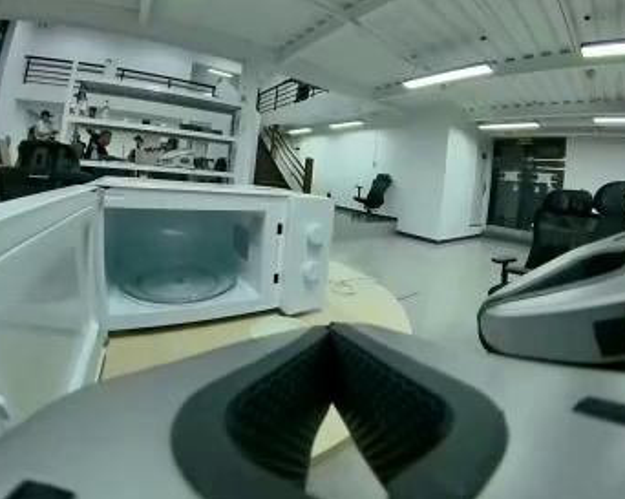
Given point [211, 37] and point [459, 344], the farther one from the lens is point [211, 37].
Point [360, 163] appears at a camera distance of 5.86 meters.
The 3D distance between point [211, 37] and point [360, 163] comes to 3.98 meters.
In the real scene, point [459, 344] and point [216, 26] are separated by 4.33 meters, point to point.
Looking at point [216, 26] and point [92, 105], what sits nearer the lens is point [92, 105].
Of point [468, 318] and point [426, 275], the one in front from the camera's view is point [468, 318].
The Euclidean distance from point [426, 275] to point [92, 105] measures 4.50 meters.
